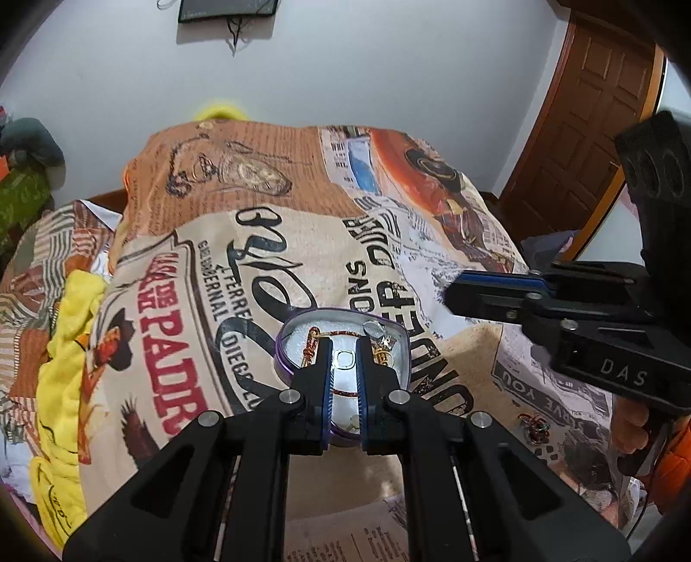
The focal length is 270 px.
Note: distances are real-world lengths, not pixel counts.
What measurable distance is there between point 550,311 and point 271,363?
0.18 m

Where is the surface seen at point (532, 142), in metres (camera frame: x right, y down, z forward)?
(1.429, -1.044, 1.461)

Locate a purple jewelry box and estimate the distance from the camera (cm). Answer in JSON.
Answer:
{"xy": [287, 363], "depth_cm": 16.4}

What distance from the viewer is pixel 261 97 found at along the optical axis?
950mm

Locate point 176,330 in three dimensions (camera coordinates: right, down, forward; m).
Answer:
(-0.132, 0.040, 0.173)

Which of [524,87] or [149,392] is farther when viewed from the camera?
[524,87]

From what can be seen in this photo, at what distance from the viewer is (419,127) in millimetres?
1344

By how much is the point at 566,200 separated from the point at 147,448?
215.5 centimetres

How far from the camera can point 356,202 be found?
0.42m

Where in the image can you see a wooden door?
(596,130)

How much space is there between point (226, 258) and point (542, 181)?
2116 millimetres

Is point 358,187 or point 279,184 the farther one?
point 358,187

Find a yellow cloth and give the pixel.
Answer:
(69, 329)

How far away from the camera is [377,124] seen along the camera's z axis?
125.8 cm

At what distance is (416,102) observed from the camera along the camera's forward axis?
1.20 m

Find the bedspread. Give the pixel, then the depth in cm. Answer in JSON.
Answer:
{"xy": [259, 225], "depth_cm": 28.7}

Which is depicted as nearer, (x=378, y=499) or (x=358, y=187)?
(x=378, y=499)

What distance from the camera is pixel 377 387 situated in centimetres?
8.6

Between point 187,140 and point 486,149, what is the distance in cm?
196.8

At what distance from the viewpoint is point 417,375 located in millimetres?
209

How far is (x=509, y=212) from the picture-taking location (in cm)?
182.5
